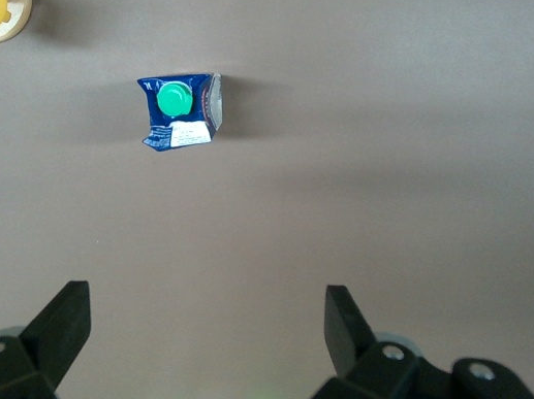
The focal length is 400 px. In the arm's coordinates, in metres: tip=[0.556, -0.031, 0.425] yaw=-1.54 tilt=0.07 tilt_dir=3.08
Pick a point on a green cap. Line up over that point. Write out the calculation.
Green cap: pixel (174, 97)
Going straight down, the gripper lands at: (228, 152)
Gap right in the picture ≈ -0.045 m
Gap up in the picture ≈ 0.084 m
Picture right, in the arm's axes = (cos(yaw), sin(yaw)) = (cos(-1.54), sin(-1.54)) = (0.031, -1.000)
Picture up, in the arm's axes = (-sin(yaw), cos(yaw)) = (1.000, 0.031)
Move = gap right × picture right + gap up × picture up = -0.045 × (0.031, -1.000) + 0.084 × (1.000, 0.031) = (0.083, 0.048) m
Goal = tip + move = (0.556, -0.031) + (0.083, 0.048) = (0.639, 0.017) m
Length of the move = √(0.083² + 0.048²) = 0.096 m
Lined up before the move (within 0.02 m)? 0.096 ≥ 0.02, so no
